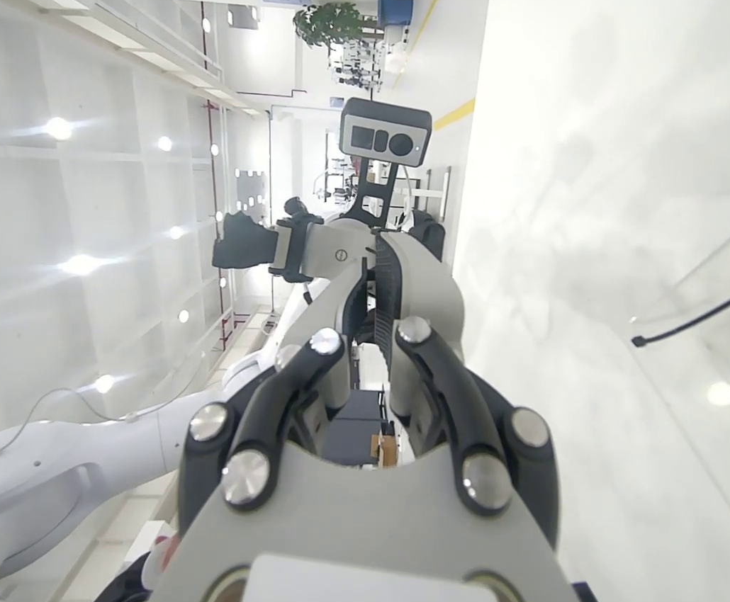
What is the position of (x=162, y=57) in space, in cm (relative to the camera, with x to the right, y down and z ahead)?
(-310.4, -374.6, 434.5)

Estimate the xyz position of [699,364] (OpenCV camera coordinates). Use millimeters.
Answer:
(165, 30, 160)

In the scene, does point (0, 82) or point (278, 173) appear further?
point (278, 173)

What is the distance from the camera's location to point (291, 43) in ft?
18.185

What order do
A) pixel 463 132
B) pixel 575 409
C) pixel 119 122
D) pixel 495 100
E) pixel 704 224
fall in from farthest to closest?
pixel 119 122 > pixel 463 132 > pixel 495 100 > pixel 575 409 > pixel 704 224

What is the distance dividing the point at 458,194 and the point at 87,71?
16.988 feet

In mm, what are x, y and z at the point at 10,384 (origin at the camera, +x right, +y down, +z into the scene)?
(-3760, 840, 3575)

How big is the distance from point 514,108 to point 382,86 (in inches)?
265.32

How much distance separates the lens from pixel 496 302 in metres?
0.372

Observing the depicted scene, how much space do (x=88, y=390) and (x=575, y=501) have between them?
566.0cm

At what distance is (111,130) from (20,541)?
5719 mm

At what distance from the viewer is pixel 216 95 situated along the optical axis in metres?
5.720

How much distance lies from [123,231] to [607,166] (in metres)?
5.760

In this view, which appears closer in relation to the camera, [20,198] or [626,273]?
[626,273]

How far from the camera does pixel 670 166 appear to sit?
0.166 m

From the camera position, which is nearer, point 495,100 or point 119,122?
point 495,100

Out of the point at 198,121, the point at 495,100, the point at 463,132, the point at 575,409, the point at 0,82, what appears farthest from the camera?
the point at 198,121

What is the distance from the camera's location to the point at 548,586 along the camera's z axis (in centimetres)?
5.6

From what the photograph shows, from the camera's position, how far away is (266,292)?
6.925 metres

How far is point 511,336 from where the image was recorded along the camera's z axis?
0.339 meters

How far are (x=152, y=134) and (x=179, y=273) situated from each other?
7.787 feet

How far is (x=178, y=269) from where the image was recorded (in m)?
5.671

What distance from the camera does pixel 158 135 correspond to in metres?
4.940
